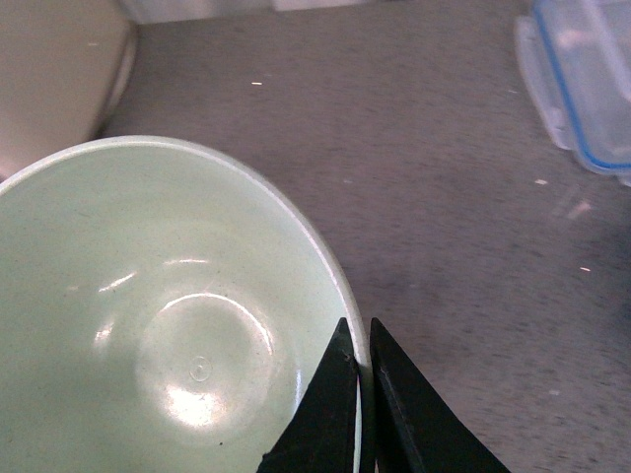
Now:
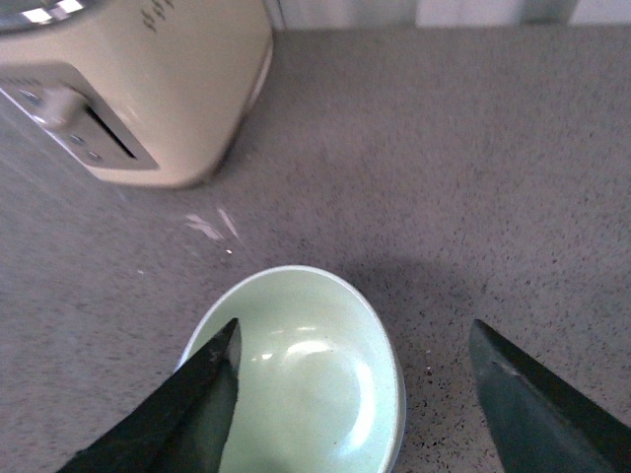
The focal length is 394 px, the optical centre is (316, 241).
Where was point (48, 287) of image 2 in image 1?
out of view
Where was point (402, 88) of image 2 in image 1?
[261, 74]
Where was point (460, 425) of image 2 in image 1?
hidden
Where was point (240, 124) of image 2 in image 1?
[104, 126]
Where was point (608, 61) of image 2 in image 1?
[443, 32]
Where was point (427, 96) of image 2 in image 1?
[283, 79]
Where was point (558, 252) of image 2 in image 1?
[398, 217]
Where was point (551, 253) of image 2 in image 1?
[392, 219]
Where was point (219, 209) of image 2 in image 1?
hidden
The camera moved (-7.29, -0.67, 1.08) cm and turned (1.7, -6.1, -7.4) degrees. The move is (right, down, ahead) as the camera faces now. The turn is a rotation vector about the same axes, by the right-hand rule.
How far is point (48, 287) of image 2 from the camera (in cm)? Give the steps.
In image 1: out of view, so can't triangulate
Depth by eye: about 33.6 cm
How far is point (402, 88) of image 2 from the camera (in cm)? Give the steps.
In image 1: (261, 74)
Lens distortion: small
With the camera's turn undone = (261, 74) rotated by (-1.7, 6.1, 7.4) degrees = (324, 86)
Parallax in x = 324 - 402 = -78 px
Pixels from centre = 324 - 316 = 8 px
Depth = (focal length * move right - pixels from centre * move ahead) / parallax = (394 * (-7.29) - 8 * 1.08) / (-78) = (-2872.26 - 8.64) / (-78) = -2880.9 / (-78) = 36.9 cm
